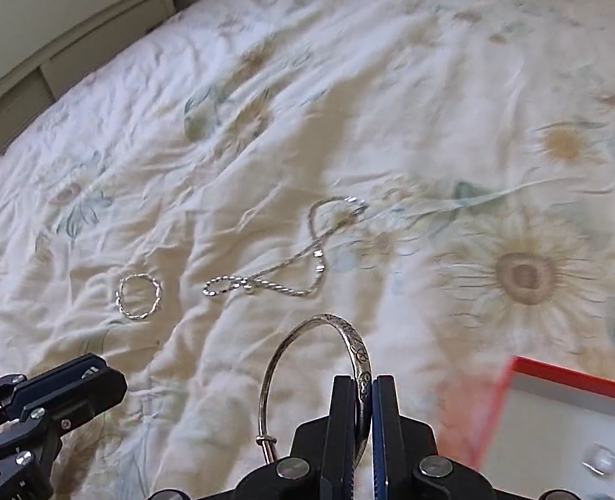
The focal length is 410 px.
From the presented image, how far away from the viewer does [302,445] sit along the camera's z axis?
0.086 metres

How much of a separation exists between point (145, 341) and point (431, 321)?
0.217m

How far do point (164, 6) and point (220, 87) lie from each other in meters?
1.591

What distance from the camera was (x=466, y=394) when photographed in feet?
0.718

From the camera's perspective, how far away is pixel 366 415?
105 millimetres

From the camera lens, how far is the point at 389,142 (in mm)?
403

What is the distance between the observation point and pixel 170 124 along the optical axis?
0.505 meters

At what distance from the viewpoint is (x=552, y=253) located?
0.882ft

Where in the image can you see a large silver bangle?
[317,362]

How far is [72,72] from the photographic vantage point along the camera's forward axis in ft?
4.413

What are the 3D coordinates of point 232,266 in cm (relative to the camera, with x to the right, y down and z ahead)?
(-6.1, 1.2, 32.7)

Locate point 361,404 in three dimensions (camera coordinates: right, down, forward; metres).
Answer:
(0.015, 0.043, 0.108)

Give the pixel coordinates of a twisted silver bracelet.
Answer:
(139, 297)

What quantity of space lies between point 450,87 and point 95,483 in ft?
1.811

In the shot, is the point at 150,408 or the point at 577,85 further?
the point at 577,85

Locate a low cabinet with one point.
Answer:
(24,112)

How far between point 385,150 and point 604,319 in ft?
0.847

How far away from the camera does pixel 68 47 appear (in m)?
1.283

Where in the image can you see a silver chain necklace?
(289, 266)

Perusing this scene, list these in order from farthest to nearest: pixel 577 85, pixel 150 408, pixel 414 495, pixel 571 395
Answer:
pixel 577 85, pixel 150 408, pixel 571 395, pixel 414 495

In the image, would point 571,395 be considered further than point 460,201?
No
